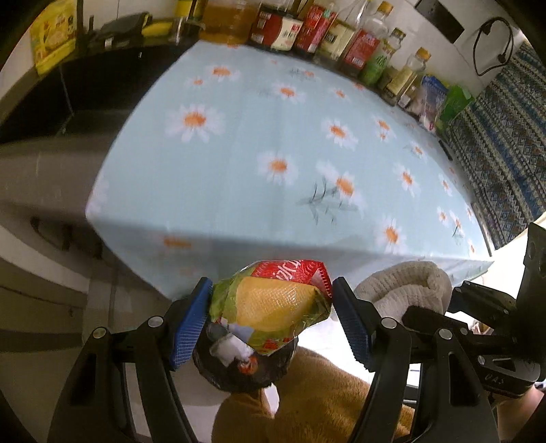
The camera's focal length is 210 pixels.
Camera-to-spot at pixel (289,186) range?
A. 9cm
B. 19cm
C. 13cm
B
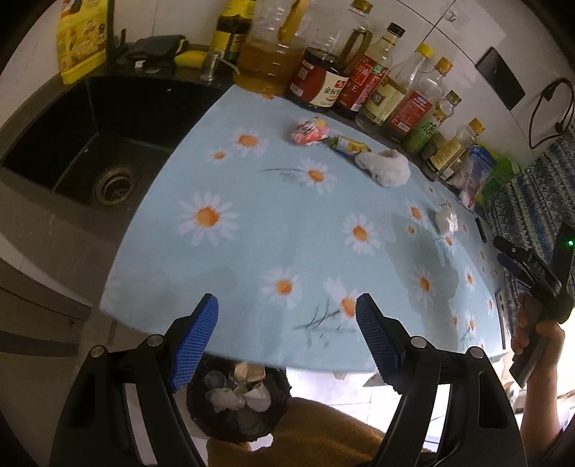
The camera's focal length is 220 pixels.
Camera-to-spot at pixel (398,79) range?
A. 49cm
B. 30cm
B
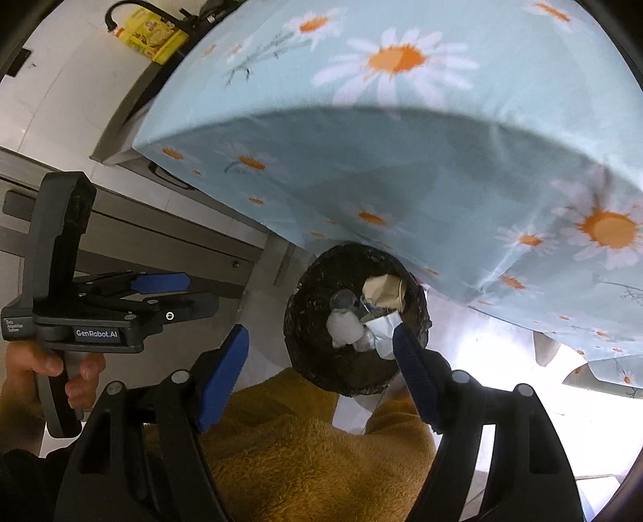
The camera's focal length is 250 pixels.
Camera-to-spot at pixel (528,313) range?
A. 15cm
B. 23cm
B
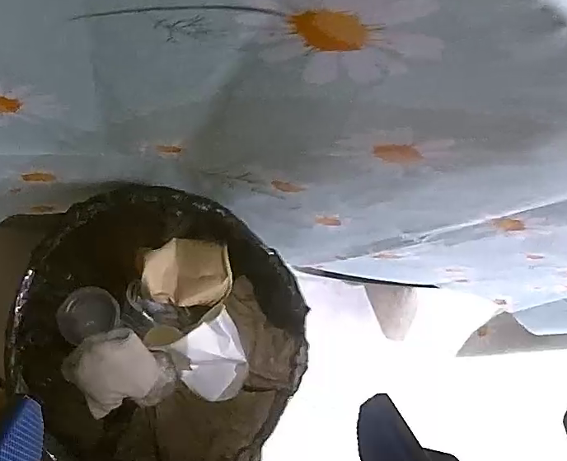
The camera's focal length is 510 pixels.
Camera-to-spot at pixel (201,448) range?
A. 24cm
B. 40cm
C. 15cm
B
